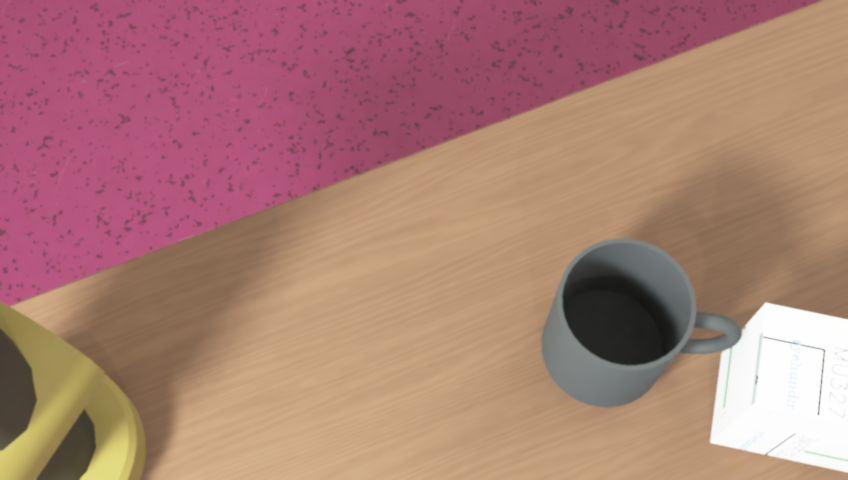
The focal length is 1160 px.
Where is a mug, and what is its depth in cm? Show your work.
Position in the image: (624, 322)
Opposite edges: (588, 247), (659, 377)
Size in the image = sqrt((659 - 588)**2 + (377 - 247)**2) = 148 px
True size ~ 9.0 cm
Distance from the camera = focal length * true size / size in the image = 1160 * 9.0 / 148 = 70.5 cm
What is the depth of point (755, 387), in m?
0.660
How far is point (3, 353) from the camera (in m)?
0.532
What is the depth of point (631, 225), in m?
0.808
